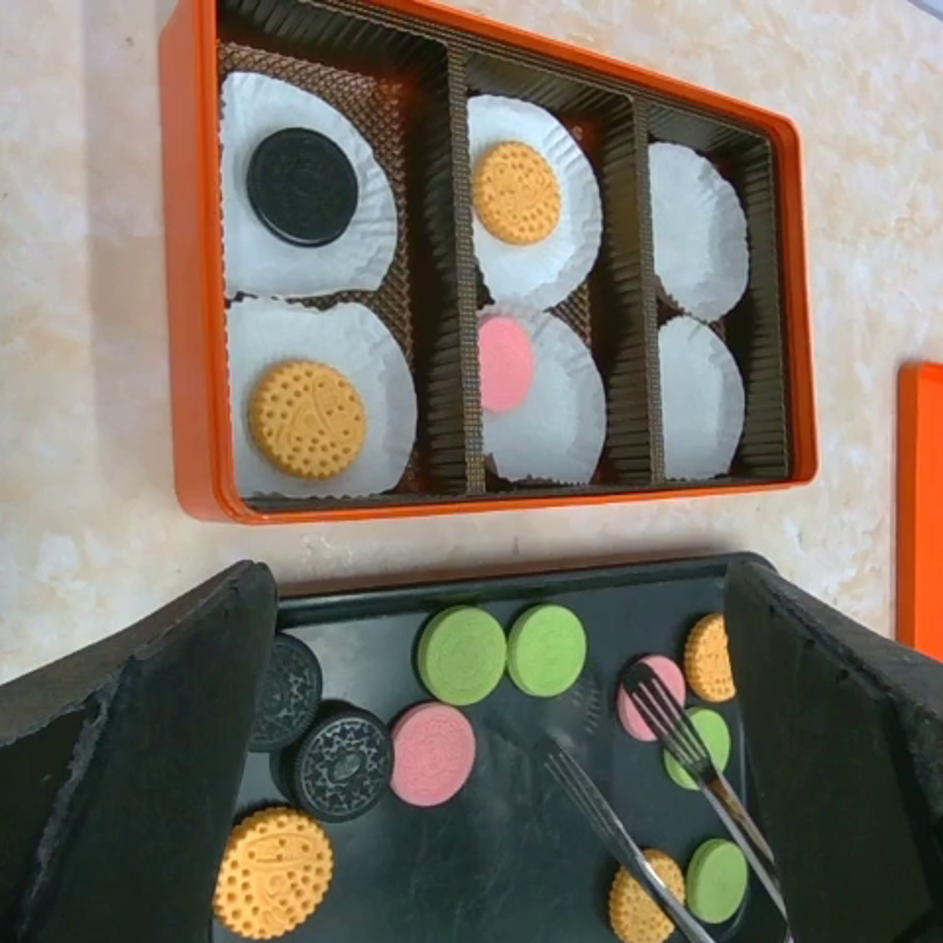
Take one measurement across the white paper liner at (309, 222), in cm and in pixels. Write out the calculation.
Actual size ≈ 8.4 cm
Opposite edges: (307, 93), (311, 296)
Size in pixels = √((311 − 307)² + (296 − 93)²) = 203 px
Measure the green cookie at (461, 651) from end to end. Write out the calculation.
Actual size ≈ 4.4 cm
Opposite edges: (461, 608), (461, 706)
Size in pixels = 706 − 608 = 98 px
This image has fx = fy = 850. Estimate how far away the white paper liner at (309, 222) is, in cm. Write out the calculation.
Depth = focal length × actual size / size in pixels = 850 × 8.4 / 203 = 35.2 cm
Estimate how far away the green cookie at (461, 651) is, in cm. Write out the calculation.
Depth = focal length × actual size / size in pixels = 850 × 4.4 / 98 = 38.2 cm
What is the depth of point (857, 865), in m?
0.094
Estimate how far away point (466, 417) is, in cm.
34.8
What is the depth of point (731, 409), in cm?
48.3
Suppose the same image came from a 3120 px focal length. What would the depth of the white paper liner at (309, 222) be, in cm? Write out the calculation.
Depth = focal length × actual size / size in pixels = 3120 × 8.4 / 203 = 129.1 cm
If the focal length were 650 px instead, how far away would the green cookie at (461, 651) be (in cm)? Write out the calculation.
Depth = focal length × actual size / size in pixels = 650 × 4.4 / 98 = 29.2 cm
